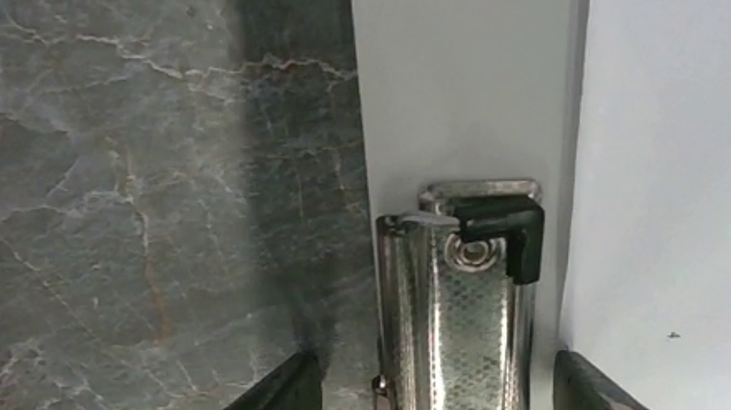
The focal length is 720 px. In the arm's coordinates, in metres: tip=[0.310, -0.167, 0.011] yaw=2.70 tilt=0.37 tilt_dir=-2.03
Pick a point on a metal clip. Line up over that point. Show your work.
Metal clip: at (459, 246)
Where the gripper would land: (434, 371)
Gap right in the picture ~ 0.005 m
Gap up in the picture ~ 0.032 m
Picture right, in the arm's axes = (cos(yaw), sin(yaw)) = (cos(2.70), sin(2.70)) = (-0.904, 0.427)
Picture up, in the arm's axes = (-sin(yaw), cos(yaw)) = (-0.427, -0.904)
Move = gap right * picture right + gap up * picture up = 0.005 * (-0.904, 0.427) + 0.032 * (-0.427, -0.904) = (-0.018, -0.027) m
Target = tip + move = (0.310, -0.167) + (-0.018, -0.027) = (0.292, -0.194) m
Distance to move = sqrt((-0.018)**2 + (-0.027)**2) = 0.032 m
Lined up already (within 0.02 m)? 0.032 >= 0.02, so no
